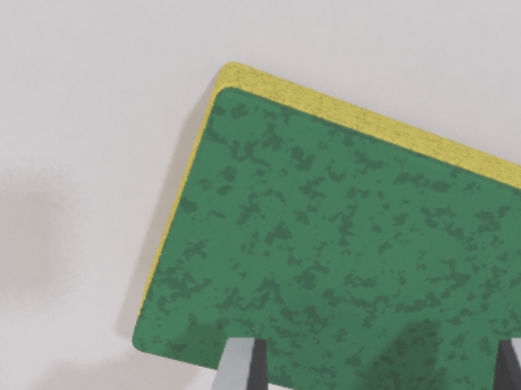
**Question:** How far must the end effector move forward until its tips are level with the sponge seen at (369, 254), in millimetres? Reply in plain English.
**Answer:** The fingertips would draw level with the sponge seen at (369, 254) after a forward move of 31 millimetres.

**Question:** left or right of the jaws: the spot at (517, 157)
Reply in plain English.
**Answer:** Measured against the claw, the spot at (517, 157) lies right.

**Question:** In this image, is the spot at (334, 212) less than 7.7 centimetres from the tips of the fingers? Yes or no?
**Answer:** Yes.

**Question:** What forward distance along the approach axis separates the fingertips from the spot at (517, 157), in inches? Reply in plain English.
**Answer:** In the pointing direction, the distance still to close between the jaws and the spot at (517, 157) is 2.5 inches.

